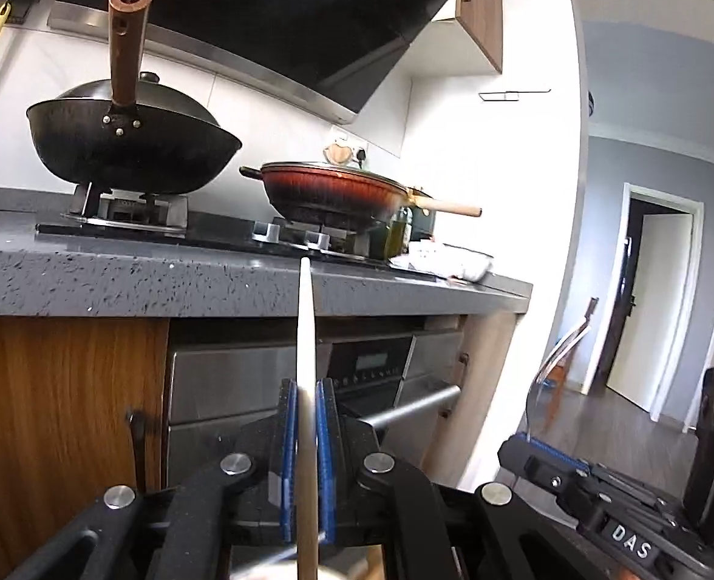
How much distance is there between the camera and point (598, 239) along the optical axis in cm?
301.7

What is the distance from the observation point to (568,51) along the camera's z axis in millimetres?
916

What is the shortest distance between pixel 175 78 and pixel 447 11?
31.03 inches

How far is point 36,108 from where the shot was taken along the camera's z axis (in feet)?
1.01

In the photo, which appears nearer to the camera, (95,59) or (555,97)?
(95,59)

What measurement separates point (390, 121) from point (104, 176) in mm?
1122

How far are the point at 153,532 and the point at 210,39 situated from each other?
2.996ft

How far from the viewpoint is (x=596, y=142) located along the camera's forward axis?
9.819 feet

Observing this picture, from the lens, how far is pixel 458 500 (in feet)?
0.24

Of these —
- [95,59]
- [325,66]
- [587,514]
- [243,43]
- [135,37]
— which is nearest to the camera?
[587,514]

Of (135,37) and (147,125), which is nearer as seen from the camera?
(135,37)

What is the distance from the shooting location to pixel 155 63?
650mm

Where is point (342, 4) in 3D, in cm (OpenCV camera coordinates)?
(-0.7, -72.8, 75.0)

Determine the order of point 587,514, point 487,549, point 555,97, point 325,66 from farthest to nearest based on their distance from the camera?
1. point 555,97
2. point 325,66
3. point 587,514
4. point 487,549

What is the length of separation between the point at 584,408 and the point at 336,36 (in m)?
3.25

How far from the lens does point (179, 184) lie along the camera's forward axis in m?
0.49

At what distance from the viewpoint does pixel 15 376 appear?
0.600 feet

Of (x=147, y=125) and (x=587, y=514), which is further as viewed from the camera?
(x=147, y=125)

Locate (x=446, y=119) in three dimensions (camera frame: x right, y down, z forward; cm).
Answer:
(34.4, -62.2, 124.7)

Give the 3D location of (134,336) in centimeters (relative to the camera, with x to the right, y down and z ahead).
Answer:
(-17.6, 3.7, 25.8)

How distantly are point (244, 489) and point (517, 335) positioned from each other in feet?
3.75

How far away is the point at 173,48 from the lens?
0.63m

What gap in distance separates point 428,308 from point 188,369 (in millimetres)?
354
